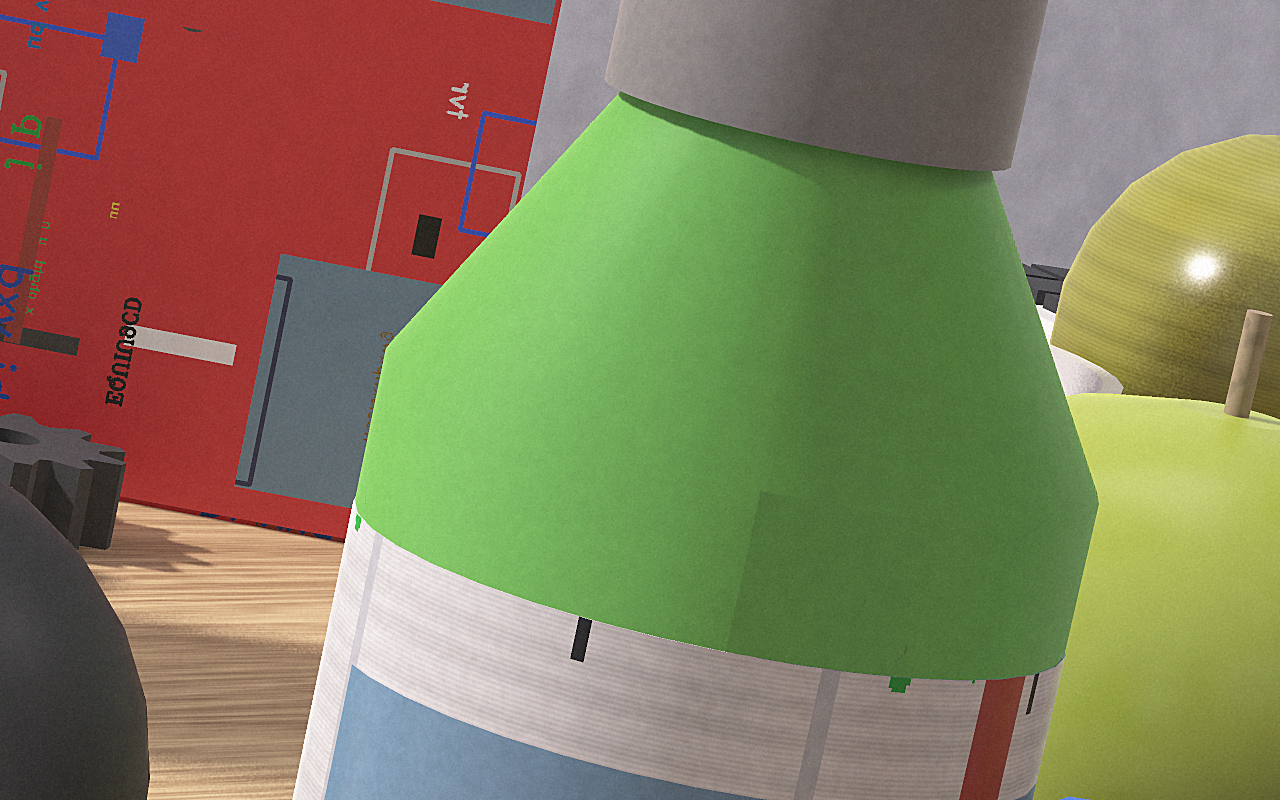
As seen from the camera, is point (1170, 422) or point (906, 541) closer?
point (906, 541)

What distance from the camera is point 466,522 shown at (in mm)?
346

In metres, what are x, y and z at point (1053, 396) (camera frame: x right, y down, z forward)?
(0.029, 0.000, 0.357)

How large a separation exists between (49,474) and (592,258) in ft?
1.007

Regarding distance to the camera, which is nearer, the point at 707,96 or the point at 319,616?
the point at 707,96

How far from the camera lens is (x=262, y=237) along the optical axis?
68.0 cm

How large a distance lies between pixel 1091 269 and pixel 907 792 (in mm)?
444

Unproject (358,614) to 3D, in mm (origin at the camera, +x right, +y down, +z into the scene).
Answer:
(-20, 15, 356)

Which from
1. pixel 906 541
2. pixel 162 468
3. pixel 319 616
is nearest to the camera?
pixel 906 541

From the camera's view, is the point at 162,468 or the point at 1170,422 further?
the point at 162,468

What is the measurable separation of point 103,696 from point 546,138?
453.5 cm

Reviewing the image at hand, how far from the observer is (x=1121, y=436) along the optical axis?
47.0 centimetres

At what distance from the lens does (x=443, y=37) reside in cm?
67.7

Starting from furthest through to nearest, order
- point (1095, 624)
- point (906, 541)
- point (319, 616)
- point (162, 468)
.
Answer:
point (162, 468), point (319, 616), point (1095, 624), point (906, 541)

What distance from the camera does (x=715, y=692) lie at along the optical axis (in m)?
0.340

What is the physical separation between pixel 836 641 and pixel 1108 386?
1.357 feet

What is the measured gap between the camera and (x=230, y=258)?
68.0cm

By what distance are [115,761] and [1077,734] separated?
3.67 inches

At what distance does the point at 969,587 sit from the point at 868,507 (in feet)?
0.035

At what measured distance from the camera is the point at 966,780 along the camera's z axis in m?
0.350

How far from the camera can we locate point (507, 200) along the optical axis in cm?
68.2

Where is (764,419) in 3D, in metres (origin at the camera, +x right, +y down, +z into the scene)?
(0.008, 0.001, 0.340)

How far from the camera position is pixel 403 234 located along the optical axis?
68.1 cm
